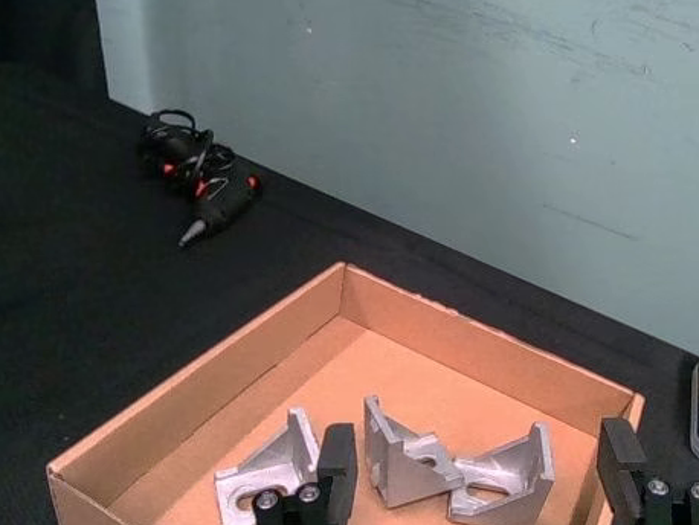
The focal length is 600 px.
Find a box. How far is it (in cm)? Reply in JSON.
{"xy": [350, 338], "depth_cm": 38.5}
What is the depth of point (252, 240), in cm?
46.5
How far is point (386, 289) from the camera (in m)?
0.38
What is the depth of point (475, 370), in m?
0.37
